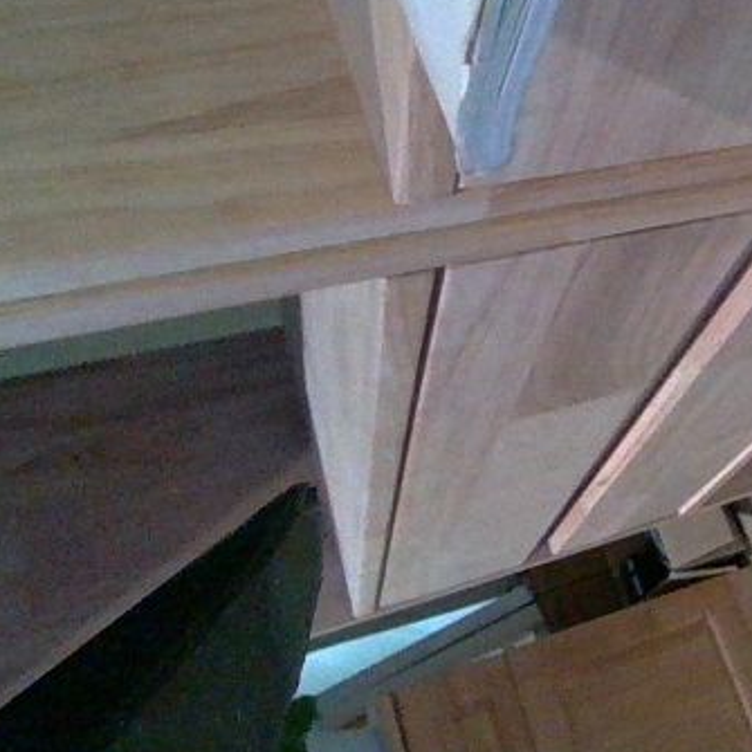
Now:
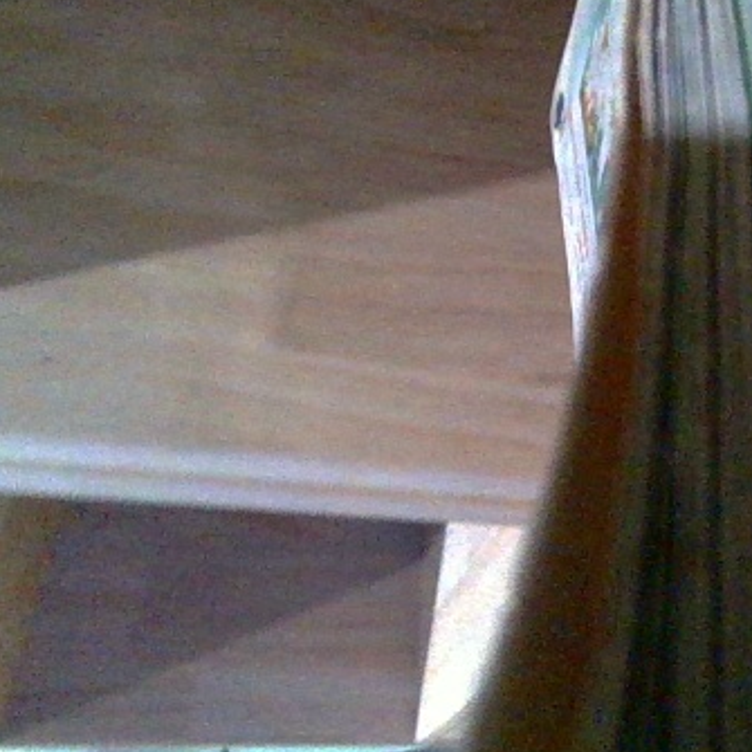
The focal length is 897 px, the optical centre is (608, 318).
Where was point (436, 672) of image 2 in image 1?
[344, 545]
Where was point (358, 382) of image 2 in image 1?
out of view
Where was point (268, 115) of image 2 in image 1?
out of view
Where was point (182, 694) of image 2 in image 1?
hidden
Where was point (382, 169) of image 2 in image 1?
out of view
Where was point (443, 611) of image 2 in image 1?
[329, 486]
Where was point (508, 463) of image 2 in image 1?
[91, 231]
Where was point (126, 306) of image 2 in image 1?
out of view
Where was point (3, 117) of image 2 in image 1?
out of view
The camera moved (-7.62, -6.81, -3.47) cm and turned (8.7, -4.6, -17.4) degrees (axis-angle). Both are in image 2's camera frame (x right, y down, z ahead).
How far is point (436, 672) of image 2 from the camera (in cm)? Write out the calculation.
Match in image 1: (344, 545)
Lens distortion: small
Corrected for the turn = (344, 545) rotated by (-8.7, 4.6, 17.4) degrees = (333, 605)
Disparity in x = 333 - 436 = -103 px
Pixels from centre = 333 - 608 = -275 px
Depth = (focal length * move right - pixels from centre * move ahead) / disparity = (897 * (-7.62) - (-275) * (-3.47)) / (-103) = (-6835.14 - 954.25) / (-103) = -7789.39 / (-103) = 75.6 cm
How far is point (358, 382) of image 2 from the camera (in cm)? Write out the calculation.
Match in image 1: out of view, so can't triangulate
Depth by eye ≈ 27.6 cm
